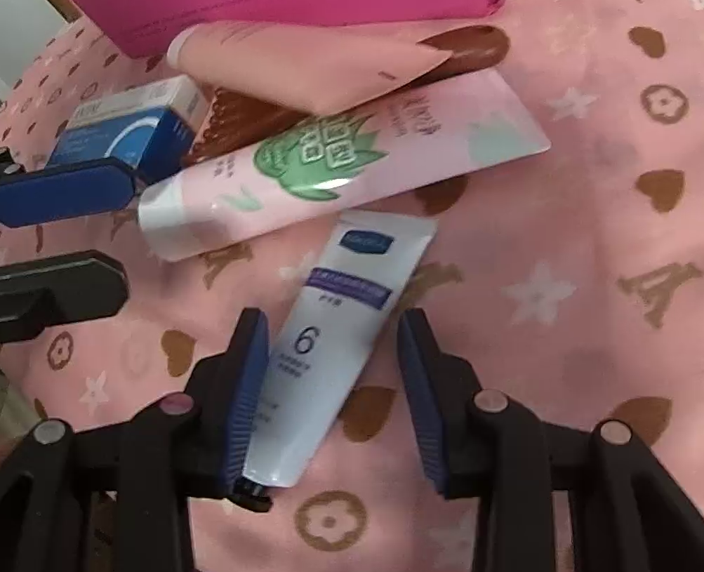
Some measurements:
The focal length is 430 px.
pixel x=165, y=365 camera range - 15.3 centimeters
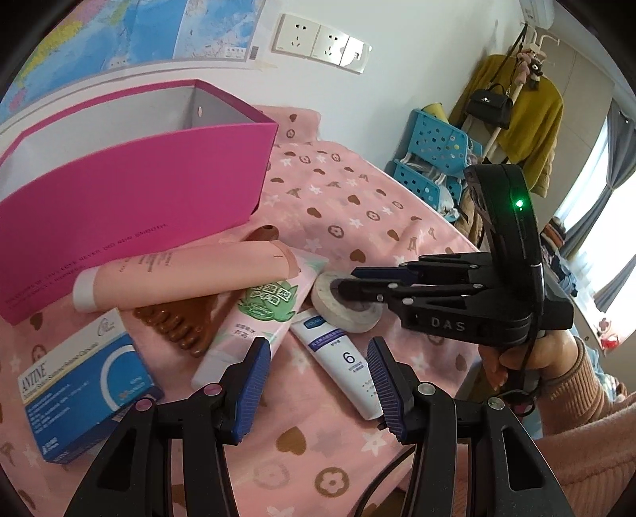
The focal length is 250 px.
pixel x=333, y=148 camera range - 43.7 centimeters
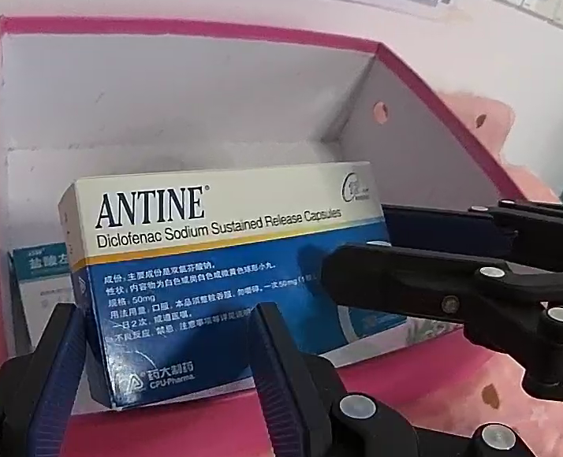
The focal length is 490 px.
pixel x=423, y=113 camera range - 34.6 centimeters
